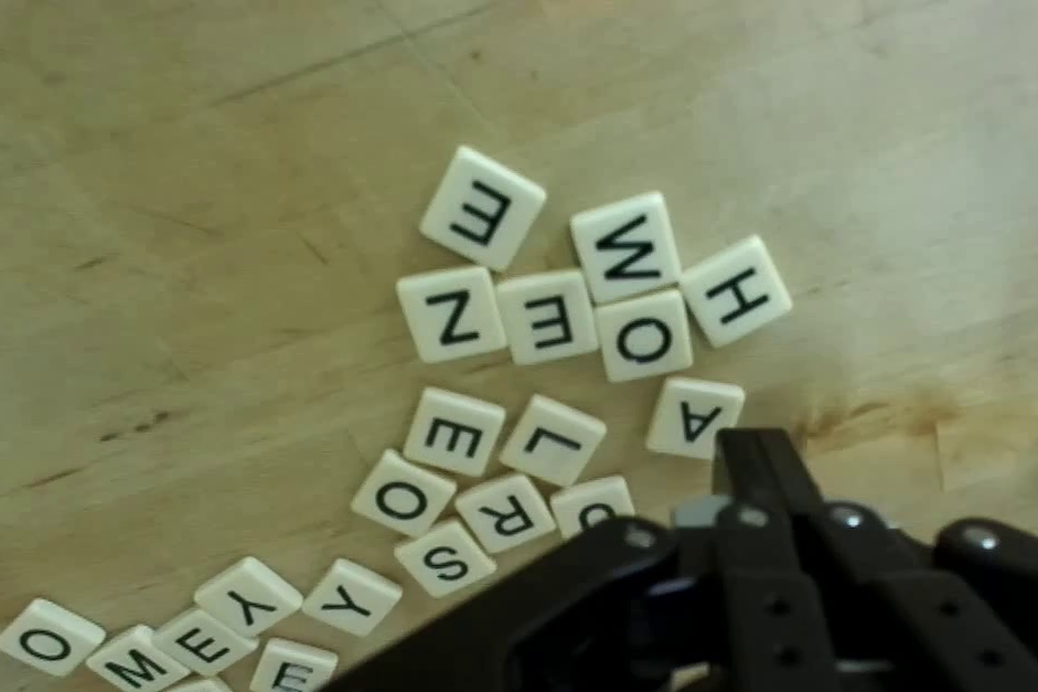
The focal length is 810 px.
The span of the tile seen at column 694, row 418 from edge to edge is 1.9 cm.
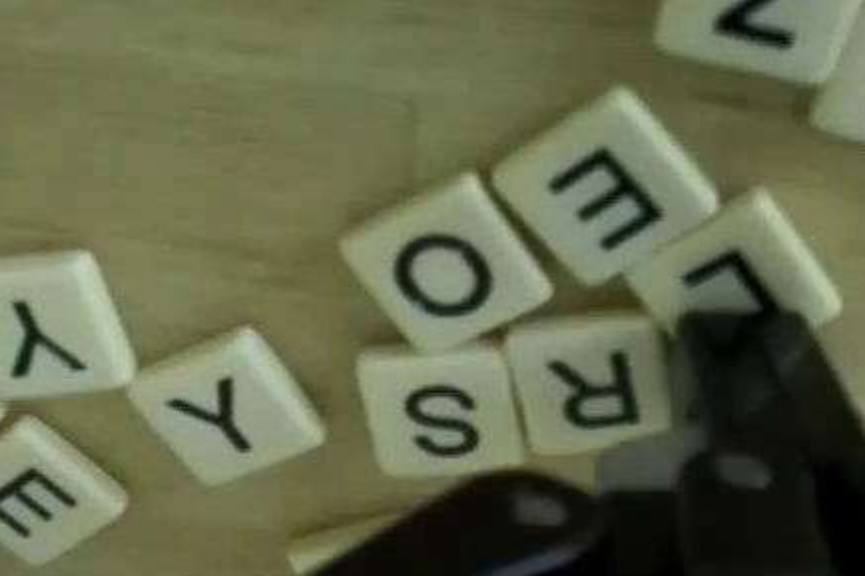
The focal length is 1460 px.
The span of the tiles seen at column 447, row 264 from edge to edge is 1.9 cm.
